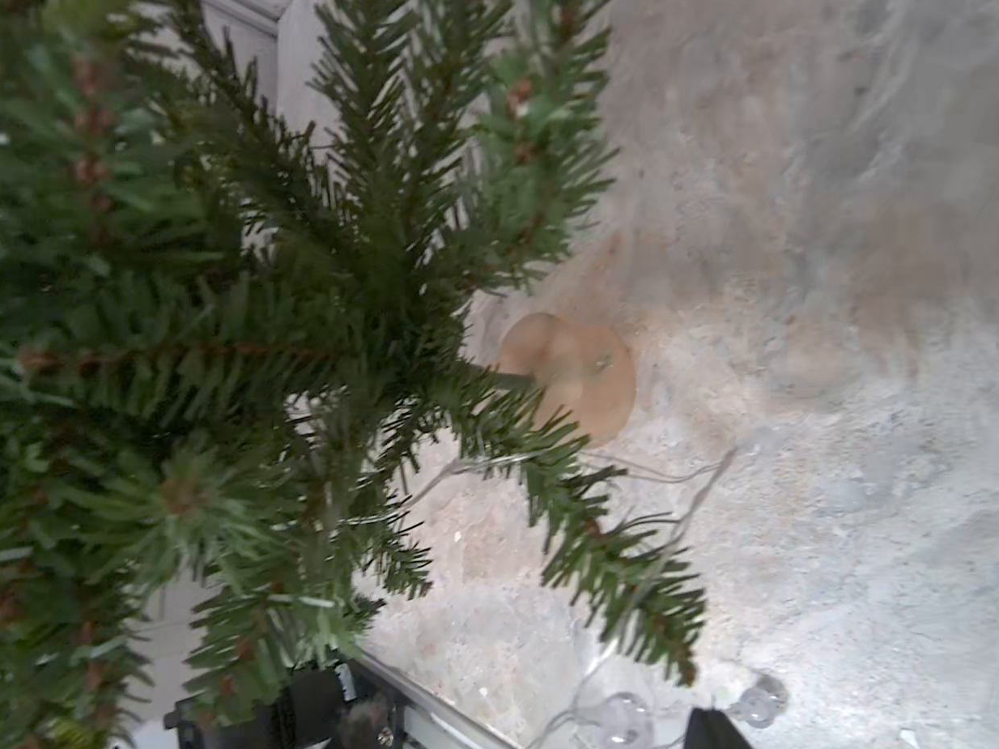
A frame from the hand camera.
Along the gripper's pointing direction, the foliage lies ahead of the fingertips by 3.5 centimetres.
Lining up the fingers on the foliage means moving them 8.6 centimetres to the left and 5.7 centimetres up.
